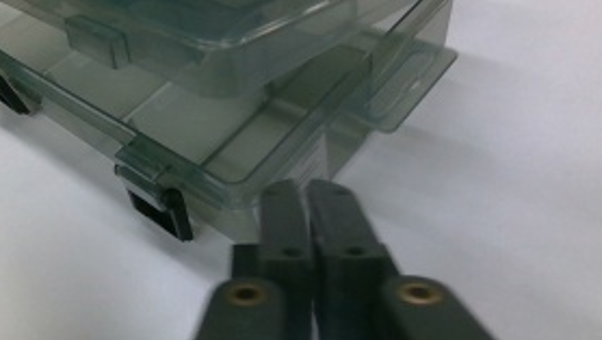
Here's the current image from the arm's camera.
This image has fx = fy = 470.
Prompt: depth from camera for the point at x=434, y=302
Report lengths in centimeters.
Response: 6.7 centimetres

Prompt: Is the camera closer to the point at x=167, y=53 than to the point at x=111, y=165? Write 1 for yes and 0 for no.
Response: 1

Prompt: Please report the distance between the lens and the point at x=514, y=219. Report lengths in centimeters.
Response: 15.3 centimetres

Prompt: Quick one: depth of the point at x=217, y=208? Report lengths in centimeters.
Response: 14.1 centimetres

Prompt: How far does the camera sit from the point at x=518, y=133? Report lengths in centimeters.
Response: 17.6 centimetres

Prompt: Say the depth of the point at x=304, y=282. Report lengths in centimeters.
Response: 7.4 centimetres

